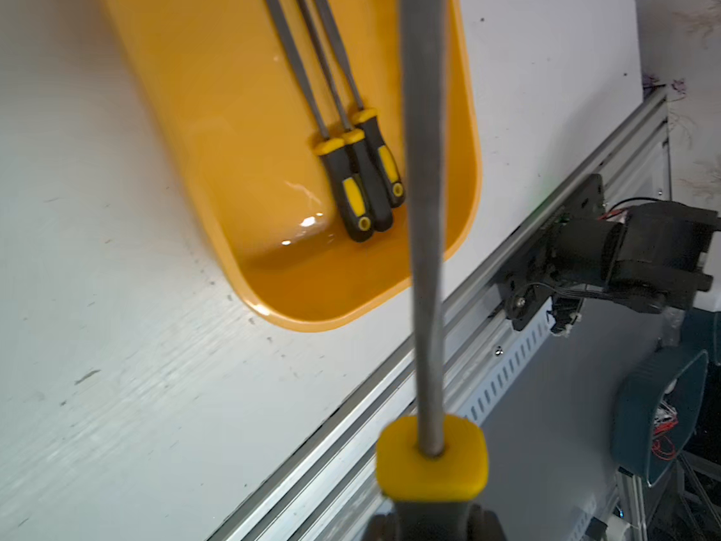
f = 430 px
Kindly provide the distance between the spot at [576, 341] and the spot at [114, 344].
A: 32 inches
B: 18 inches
B
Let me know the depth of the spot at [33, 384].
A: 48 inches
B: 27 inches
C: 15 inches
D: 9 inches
D
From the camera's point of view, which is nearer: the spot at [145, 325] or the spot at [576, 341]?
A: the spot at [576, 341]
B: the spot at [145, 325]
B
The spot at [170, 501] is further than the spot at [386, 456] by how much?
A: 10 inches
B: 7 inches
B
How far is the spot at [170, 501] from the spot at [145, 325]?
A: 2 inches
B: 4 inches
B
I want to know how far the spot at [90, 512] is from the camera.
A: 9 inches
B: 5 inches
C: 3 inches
A
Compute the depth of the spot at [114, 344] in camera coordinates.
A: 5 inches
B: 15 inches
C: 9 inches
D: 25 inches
C
